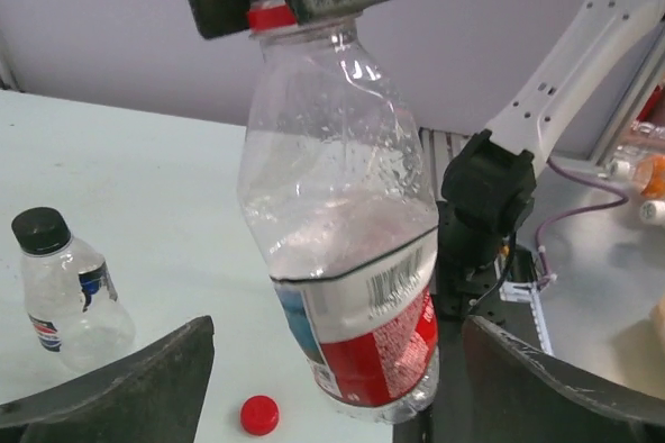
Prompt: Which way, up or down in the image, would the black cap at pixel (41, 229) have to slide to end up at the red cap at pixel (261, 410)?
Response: down

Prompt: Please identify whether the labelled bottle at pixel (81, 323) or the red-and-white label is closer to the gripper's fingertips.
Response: red-and-white label

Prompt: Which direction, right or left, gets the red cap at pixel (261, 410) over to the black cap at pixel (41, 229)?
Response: left

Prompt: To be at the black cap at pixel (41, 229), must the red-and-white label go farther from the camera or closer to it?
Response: farther

